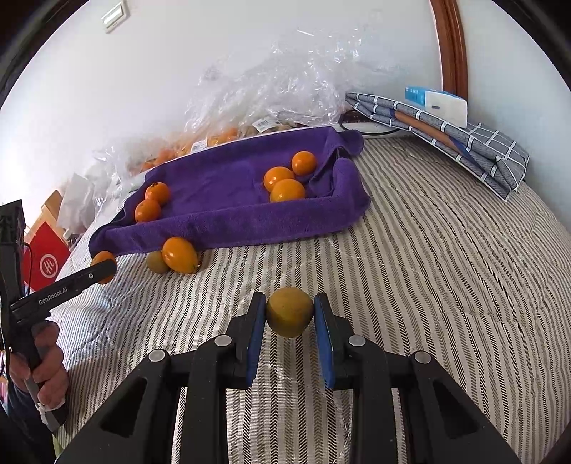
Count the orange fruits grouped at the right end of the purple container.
Three
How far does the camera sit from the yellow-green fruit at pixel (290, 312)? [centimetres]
10.5cm
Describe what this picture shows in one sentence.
Black gripper fingers reach over a striped surface toward a round yellow-brown fruit, with a purple container, several orange fruits and clear plastic bags beyond, and another gripper held by a hand at the left.
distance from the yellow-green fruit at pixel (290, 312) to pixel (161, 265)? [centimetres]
15.3cm
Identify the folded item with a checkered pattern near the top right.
It looks like a folded piece of checkered fabric.
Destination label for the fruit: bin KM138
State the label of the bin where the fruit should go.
The fruit should go to bin KM138.
